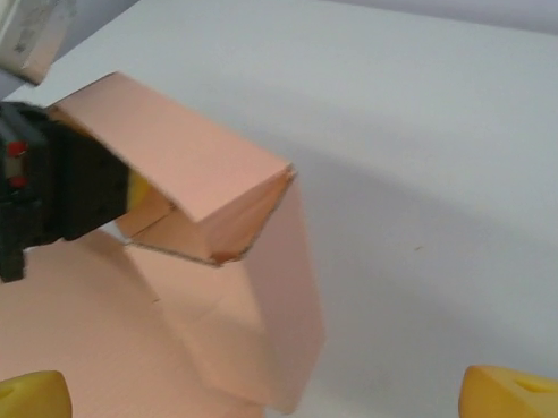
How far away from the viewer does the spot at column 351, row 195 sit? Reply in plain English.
That's 377 millimeters.
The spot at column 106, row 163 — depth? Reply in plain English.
Around 213 millimeters.
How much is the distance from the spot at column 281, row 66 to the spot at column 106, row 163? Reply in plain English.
Roughly 345 millimeters in a straight line.
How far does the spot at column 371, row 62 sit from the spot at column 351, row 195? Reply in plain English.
Looks like 188 millimeters.
